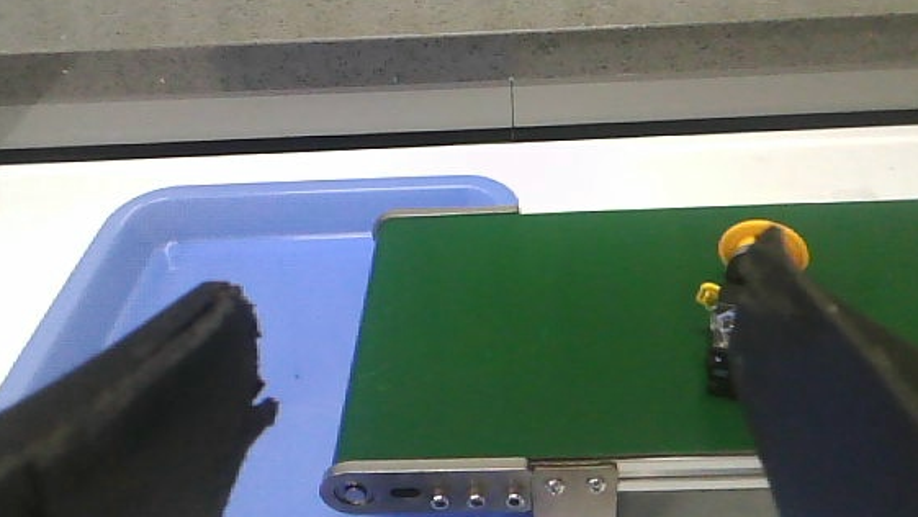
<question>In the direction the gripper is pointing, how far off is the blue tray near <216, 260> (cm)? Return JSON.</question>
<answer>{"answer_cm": 36.1}</answer>
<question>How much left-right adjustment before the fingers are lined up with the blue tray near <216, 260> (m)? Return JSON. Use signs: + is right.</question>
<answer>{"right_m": -0.170}</answer>
